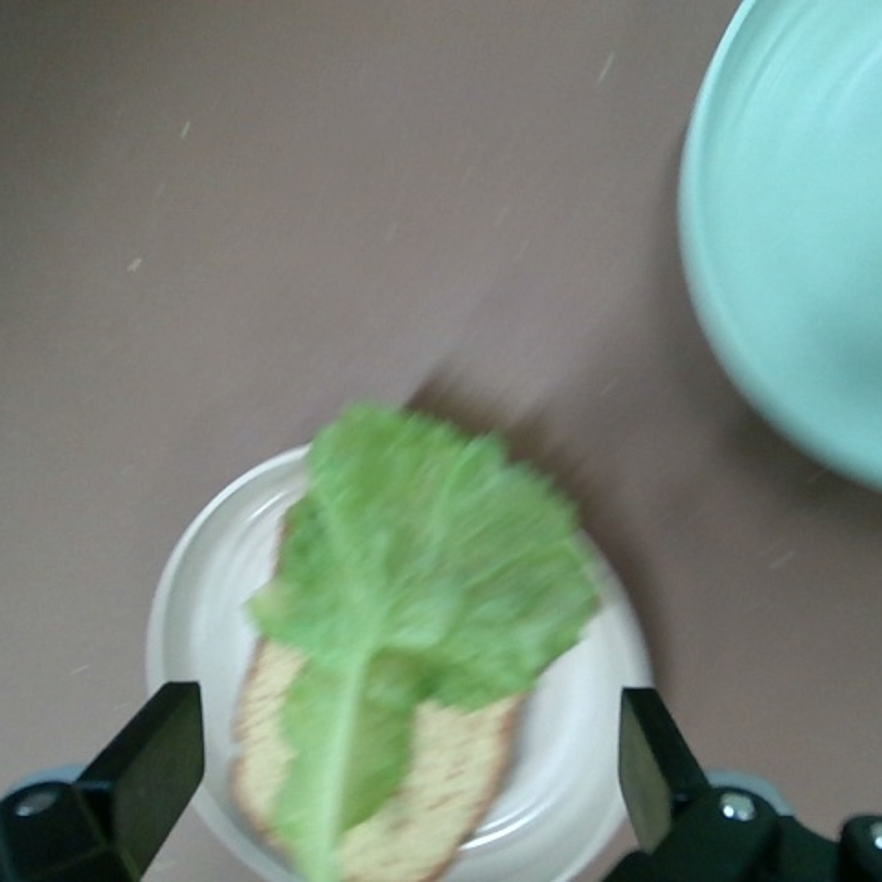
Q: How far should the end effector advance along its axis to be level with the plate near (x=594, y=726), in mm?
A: 99
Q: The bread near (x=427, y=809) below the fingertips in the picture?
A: yes
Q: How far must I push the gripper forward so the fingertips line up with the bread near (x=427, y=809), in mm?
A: 103
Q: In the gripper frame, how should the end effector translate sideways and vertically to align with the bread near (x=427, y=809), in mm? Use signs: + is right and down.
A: (-3, +96)
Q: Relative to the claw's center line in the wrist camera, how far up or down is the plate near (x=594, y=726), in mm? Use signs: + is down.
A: +60
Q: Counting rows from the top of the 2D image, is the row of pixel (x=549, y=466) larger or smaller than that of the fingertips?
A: smaller
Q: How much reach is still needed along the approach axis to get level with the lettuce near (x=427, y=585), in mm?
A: 82
